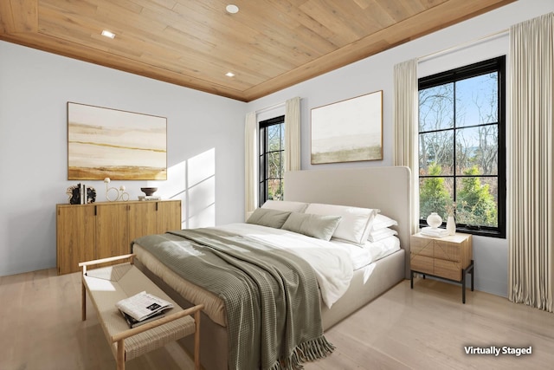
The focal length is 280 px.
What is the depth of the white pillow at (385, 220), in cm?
303.1
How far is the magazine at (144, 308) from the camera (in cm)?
158.6
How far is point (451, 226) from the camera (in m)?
2.789
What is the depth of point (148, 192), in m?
4.062
